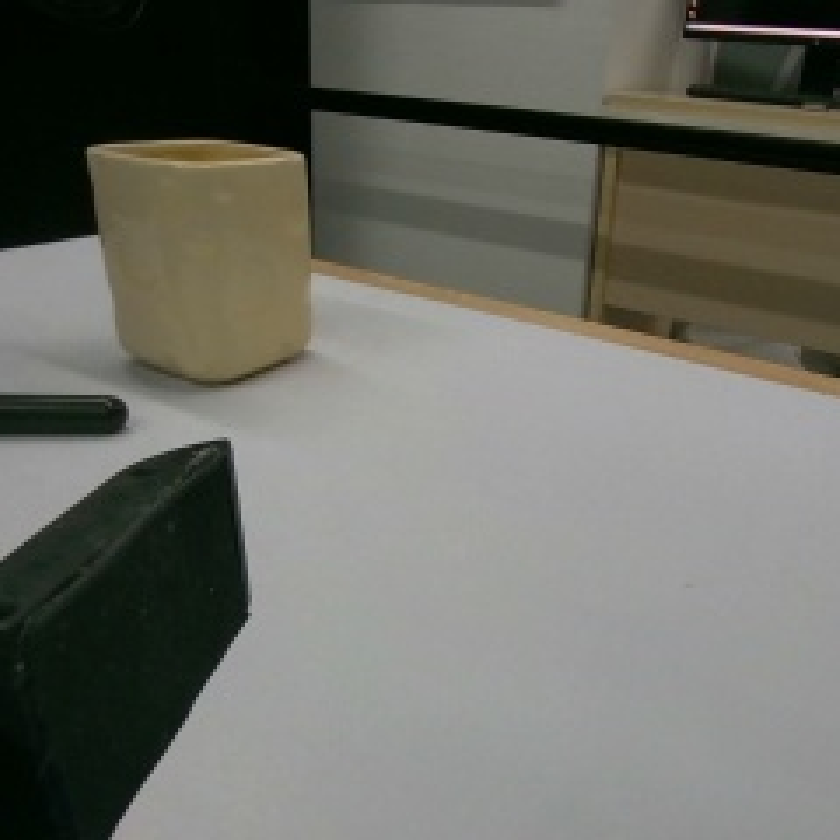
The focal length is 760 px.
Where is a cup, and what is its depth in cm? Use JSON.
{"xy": [201, 201], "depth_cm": 34.6}
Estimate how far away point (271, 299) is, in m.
0.392
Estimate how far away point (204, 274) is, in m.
0.361
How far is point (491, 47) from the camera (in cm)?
150.7
